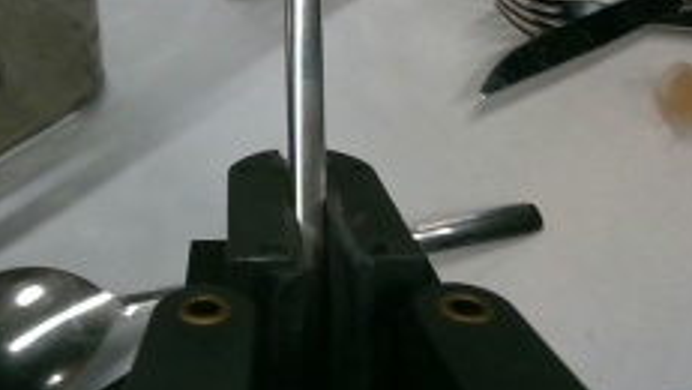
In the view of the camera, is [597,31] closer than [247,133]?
No

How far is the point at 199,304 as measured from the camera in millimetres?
72

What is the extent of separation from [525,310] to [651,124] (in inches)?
3.55

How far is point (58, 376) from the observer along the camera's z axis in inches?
5.94

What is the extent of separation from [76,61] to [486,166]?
0.132 metres

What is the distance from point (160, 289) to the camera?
176mm

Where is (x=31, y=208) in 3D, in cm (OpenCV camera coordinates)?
(-9.0, 0.4, 17.6)

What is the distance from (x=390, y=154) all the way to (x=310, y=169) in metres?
0.112

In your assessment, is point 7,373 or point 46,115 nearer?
point 7,373

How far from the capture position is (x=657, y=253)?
221 millimetres

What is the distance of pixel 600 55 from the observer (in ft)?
0.833

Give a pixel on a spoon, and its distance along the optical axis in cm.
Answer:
(58, 319), 15.6 cm

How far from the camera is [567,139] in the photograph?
0.764 ft

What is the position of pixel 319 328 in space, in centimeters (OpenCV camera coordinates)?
(-0.4, 1.7, 8.6)

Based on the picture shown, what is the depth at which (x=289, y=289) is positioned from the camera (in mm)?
78

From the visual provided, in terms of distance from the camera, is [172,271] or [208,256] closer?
[208,256]

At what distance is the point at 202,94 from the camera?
0.206m

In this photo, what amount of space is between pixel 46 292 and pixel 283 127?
89 millimetres
